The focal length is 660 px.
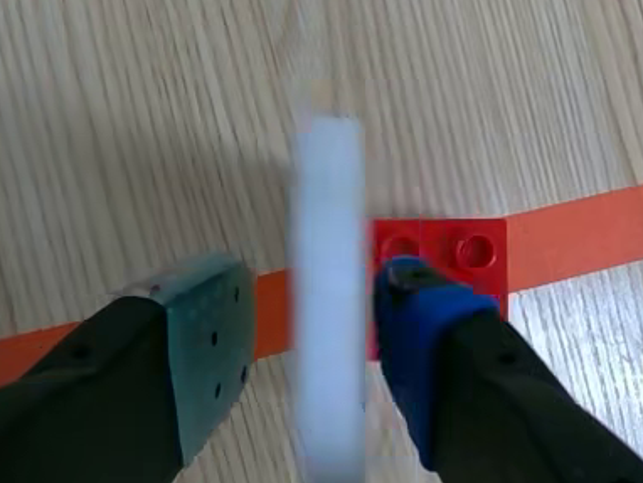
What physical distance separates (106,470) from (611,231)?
151 millimetres

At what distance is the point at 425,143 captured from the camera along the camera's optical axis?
0.18 metres

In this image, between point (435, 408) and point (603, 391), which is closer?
point (435, 408)

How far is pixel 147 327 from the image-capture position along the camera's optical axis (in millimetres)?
96

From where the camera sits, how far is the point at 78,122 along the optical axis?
6.87 inches

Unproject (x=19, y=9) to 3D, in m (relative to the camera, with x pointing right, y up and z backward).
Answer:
(-0.077, 0.059, -0.175)

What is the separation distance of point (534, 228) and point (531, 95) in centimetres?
3.8

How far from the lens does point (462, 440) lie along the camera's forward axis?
93 millimetres

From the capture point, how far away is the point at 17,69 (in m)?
0.17

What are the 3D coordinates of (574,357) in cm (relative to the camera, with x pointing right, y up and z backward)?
(7.2, -3.3, -18.1)

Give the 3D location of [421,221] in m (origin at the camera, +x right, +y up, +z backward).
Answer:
(0.027, 0.005, -0.178)

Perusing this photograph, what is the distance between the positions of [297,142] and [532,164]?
0.217 feet

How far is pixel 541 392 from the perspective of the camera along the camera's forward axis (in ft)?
0.26

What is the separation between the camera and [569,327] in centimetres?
18.1

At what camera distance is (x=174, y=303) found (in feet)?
0.34

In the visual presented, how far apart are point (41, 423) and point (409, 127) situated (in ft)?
0.43

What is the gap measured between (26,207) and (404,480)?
0.12m

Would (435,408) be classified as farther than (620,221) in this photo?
No

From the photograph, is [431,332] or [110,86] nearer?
[431,332]

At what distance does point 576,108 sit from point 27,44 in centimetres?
14.8

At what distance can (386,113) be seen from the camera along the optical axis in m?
0.18
